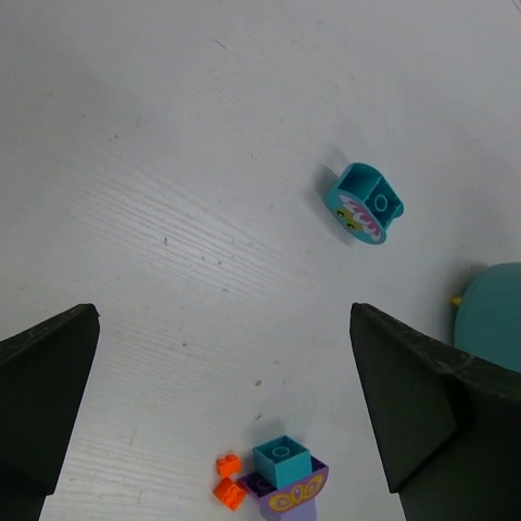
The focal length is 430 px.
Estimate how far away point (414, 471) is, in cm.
9.7
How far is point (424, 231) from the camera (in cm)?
41.4
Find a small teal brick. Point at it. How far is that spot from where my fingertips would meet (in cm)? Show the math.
Where the fingertips would meet: pixel (220, 313), depth ≈ 14.9 cm
Small teal brick: pixel (281, 460), depth ≈ 31.0 cm
Forward = object depth − fingertip depth = 31.0 − 14.9 = 16.1 cm
Right of the fingertips ≈ 3.8 cm
Down from the fingertips ≈ 12.6 cm
Distance = √(forward² + right² + down²) = √(16.1² + 3.8² + 12.6²) = 20.8 cm
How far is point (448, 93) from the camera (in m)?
0.427
